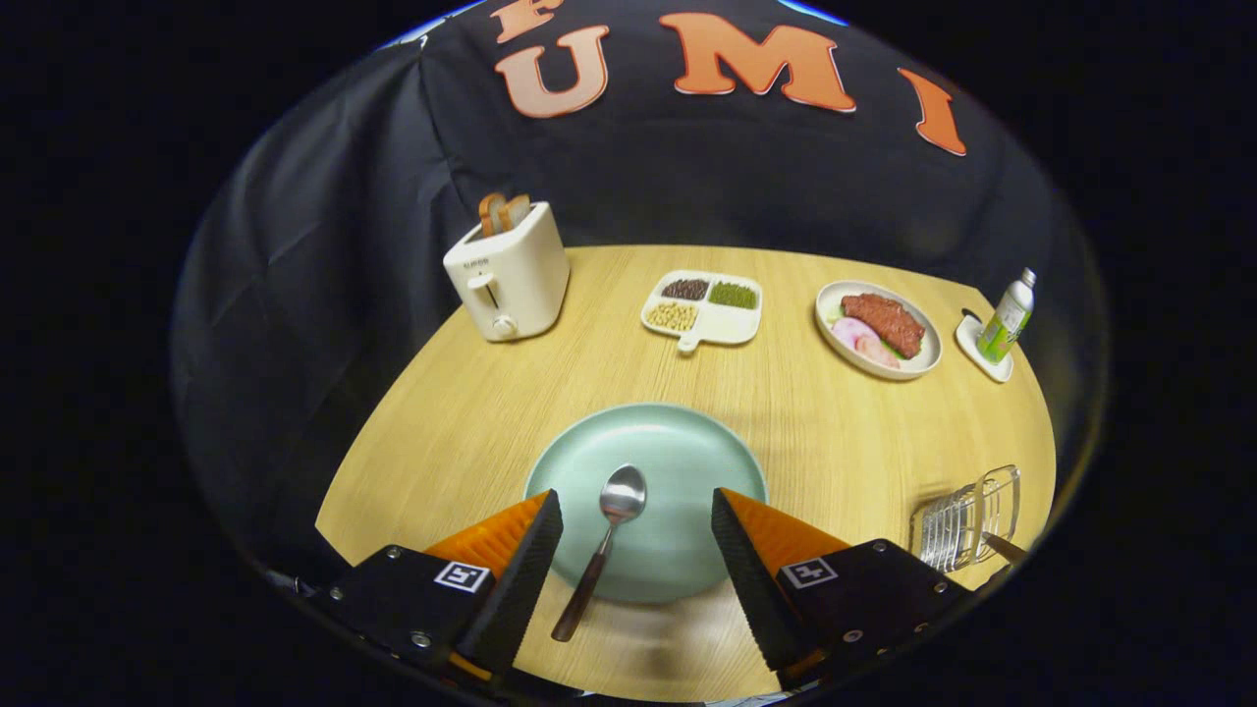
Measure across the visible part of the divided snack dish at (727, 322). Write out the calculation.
Real span ~ 17.8 cm
Opposite edges: (641, 311), (761, 311)
Span in the image = 761 - 641 = 120 px
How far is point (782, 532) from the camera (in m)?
0.095
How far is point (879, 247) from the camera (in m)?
0.506
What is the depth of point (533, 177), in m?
0.646
